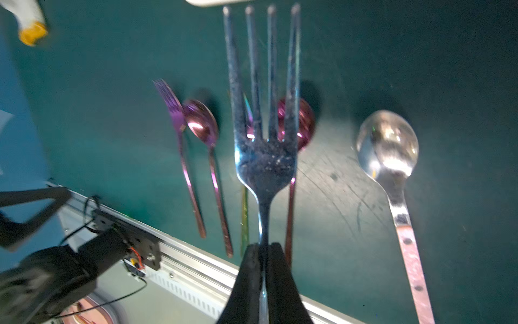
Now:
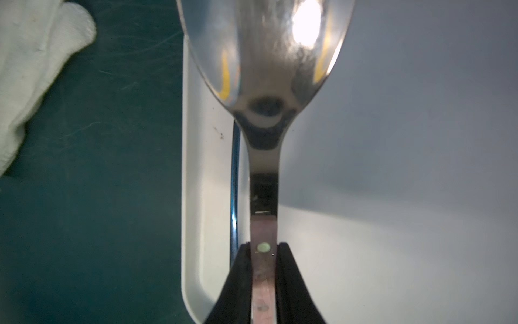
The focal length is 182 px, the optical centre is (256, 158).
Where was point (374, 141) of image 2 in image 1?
out of view
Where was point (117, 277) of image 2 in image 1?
[130, 14]
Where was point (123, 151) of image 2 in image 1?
out of view
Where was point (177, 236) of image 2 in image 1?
out of view
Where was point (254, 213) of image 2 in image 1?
moved
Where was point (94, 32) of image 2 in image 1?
out of view
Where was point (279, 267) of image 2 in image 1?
on the gripper
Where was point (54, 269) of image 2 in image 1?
[95, 34]
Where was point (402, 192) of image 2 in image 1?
out of view
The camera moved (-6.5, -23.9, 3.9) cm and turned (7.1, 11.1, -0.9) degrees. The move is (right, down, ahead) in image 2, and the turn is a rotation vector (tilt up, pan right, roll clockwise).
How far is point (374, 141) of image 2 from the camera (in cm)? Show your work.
Match in image 1: out of view, so can't triangulate
Depth by eye ≈ 10.1 cm
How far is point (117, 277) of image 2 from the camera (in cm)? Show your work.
Match in image 1: (130, 14)
Lens distortion: small, but non-square pixels can throw off triangulation
Depth by eye ≈ 16.4 cm
